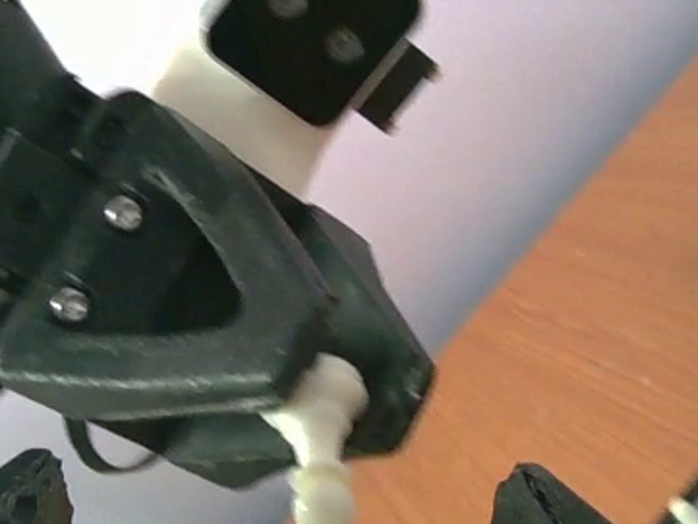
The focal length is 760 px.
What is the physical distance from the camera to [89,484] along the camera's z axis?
26.72 inches

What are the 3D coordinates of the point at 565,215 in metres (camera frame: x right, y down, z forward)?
(0.182, -0.040, 0.659)

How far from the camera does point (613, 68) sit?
72.7 cm

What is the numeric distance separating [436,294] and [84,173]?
577 millimetres

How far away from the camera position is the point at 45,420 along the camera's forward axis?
2.150ft

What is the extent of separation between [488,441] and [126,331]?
421 mm

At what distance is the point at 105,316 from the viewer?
14.8 cm

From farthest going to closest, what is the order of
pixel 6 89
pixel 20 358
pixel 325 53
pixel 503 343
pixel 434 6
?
pixel 434 6 > pixel 503 343 > pixel 6 89 > pixel 325 53 > pixel 20 358

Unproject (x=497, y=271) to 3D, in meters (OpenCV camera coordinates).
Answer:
(0.139, 0.008, 0.734)

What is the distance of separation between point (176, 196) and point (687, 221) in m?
0.470

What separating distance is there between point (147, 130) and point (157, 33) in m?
0.503

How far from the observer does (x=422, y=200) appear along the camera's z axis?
70.4cm

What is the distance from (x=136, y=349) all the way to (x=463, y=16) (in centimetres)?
62.0

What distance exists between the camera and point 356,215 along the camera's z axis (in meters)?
0.694

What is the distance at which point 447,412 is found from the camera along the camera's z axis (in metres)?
0.592

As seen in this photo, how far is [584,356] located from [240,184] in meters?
0.427

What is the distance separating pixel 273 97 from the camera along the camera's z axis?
18.4cm

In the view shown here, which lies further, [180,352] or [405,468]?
[405,468]

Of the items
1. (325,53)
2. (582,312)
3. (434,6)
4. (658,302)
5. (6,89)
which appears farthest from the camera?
(434,6)

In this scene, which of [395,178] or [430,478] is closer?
[430,478]

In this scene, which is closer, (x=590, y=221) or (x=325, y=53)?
(x=325, y=53)

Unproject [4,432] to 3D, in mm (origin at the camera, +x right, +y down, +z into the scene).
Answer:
(-305, 151, 649)

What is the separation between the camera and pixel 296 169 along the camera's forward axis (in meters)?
0.199
